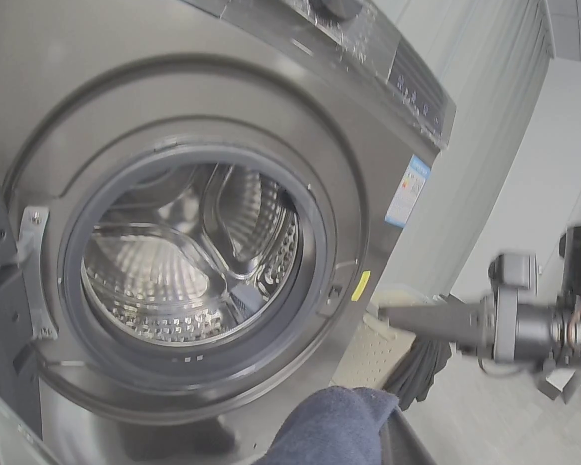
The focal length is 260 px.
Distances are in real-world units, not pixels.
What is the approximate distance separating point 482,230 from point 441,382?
1.66m

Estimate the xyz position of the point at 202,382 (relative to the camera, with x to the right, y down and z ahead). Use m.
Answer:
(-0.135, 0.206, 0.337)

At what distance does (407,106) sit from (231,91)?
0.726 feet

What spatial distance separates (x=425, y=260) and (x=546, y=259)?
119.8cm

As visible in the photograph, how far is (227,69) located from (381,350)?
28.72 inches

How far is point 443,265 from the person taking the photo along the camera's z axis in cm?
181.6

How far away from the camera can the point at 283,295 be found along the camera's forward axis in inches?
16.81

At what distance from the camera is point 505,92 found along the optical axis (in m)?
1.30

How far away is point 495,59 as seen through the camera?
112.6cm

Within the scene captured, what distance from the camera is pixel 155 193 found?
500 mm

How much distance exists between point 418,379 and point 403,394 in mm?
68

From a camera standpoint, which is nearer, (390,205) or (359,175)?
(359,175)

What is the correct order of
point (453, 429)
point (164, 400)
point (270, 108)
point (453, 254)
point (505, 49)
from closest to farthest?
point (270, 108), point (164, 400), point (453, 429), point (505, 49), point (453, 254)

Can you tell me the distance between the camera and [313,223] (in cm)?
33.5

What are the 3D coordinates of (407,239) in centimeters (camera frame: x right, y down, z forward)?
(67.7, 2.9, 141.8)

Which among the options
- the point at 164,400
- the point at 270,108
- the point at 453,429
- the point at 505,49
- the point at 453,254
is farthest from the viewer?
the point at 453,254

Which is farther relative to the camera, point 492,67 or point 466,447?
point 492,67

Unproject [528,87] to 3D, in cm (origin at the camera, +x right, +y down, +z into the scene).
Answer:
(186.3, -133.3, 144.3)

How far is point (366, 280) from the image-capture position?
1.420ft

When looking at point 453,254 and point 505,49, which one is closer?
point 505,49

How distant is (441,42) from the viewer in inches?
36.21

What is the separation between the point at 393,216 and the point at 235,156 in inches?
10.47

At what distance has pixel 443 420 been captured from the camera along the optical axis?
0.70 meters
